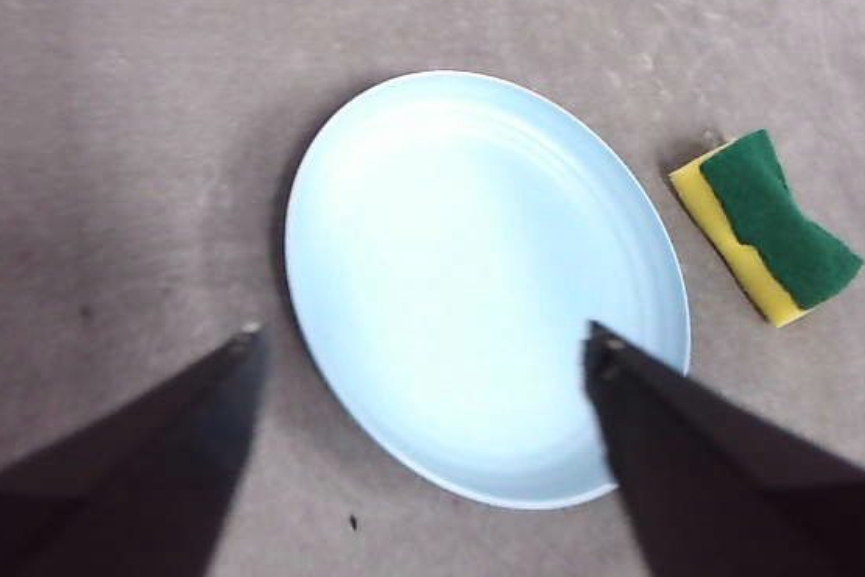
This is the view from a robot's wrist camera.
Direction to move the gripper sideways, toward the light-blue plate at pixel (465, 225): right.
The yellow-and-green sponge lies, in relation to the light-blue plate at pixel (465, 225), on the right side of it in the image.
